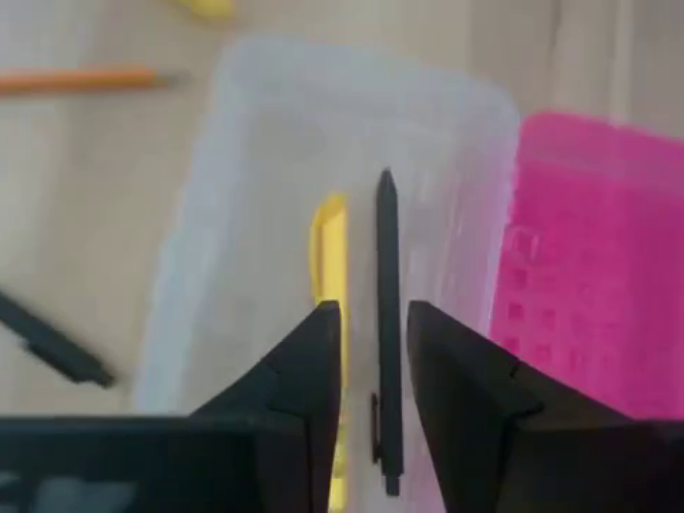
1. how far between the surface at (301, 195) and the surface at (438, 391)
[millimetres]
Straight line: 150 millimetres.
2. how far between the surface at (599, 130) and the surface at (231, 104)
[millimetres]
Straight line: 181 millimetres.
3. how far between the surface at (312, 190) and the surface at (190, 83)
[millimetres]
Straight line: 80 millimetres.
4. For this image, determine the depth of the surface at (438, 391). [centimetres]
Somewhere near 8.5 centimetres.
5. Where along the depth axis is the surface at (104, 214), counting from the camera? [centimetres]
20.7 centimetres or so.
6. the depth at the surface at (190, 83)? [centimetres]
Somewhere near 22.2 centimetres.
